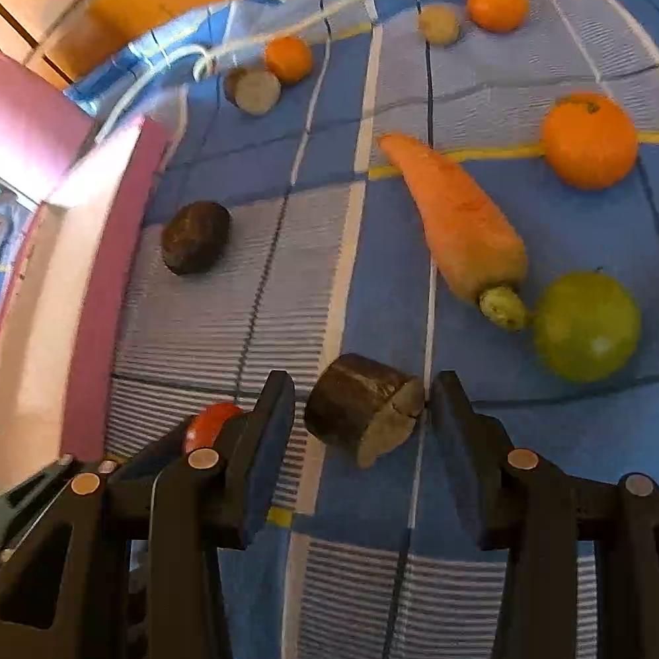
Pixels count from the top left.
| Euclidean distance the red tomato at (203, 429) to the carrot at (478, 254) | 116 mm |
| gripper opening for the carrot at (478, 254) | 28 mm |
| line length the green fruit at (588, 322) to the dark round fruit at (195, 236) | 176 mm |
